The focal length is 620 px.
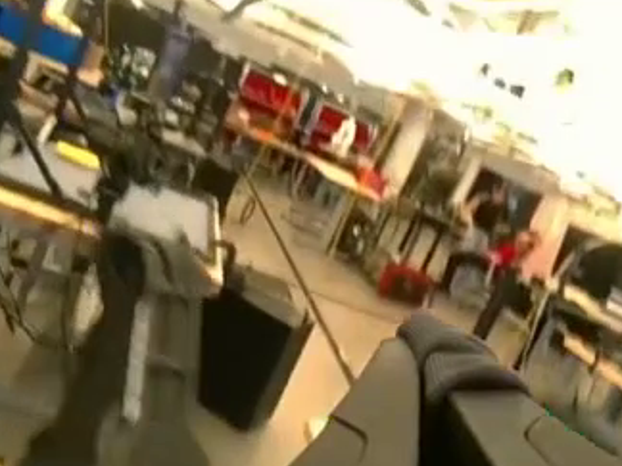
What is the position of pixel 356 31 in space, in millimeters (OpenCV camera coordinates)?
(386, -1670, 5270)

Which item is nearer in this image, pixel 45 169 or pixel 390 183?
pixel 45 169

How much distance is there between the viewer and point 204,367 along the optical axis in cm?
273.1

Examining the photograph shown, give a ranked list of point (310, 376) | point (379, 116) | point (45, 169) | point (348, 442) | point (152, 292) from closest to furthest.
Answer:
point (348, 442), point (152, 292), point (45, 169), point (310, 376), point (379, 116)

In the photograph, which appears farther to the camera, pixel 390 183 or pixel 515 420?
pixel 390 183

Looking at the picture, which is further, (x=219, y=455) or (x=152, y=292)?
(x=219, y=455)

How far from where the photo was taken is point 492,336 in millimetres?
4883

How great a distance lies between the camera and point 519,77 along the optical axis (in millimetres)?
5126

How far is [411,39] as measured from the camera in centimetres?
527.6

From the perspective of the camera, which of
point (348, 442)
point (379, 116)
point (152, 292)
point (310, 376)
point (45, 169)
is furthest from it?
point (379, 116)

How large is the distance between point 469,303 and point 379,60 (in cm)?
221.9

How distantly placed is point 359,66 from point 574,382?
3.132 meters

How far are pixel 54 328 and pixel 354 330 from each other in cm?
226.5

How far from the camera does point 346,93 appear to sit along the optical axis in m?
5.408

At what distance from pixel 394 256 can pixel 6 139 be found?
12.894ft

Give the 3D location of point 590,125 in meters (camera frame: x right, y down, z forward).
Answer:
(2.220, -0.852, 4.865)

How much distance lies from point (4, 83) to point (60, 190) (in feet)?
1.127

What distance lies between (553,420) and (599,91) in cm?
541.6

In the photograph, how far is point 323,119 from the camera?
17.944ft

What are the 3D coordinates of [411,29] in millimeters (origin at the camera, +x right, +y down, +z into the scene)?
(850, -1692, 5258)

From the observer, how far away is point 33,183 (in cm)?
198.3

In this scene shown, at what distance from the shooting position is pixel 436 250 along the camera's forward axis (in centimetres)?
542.7

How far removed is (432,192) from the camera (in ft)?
17.836
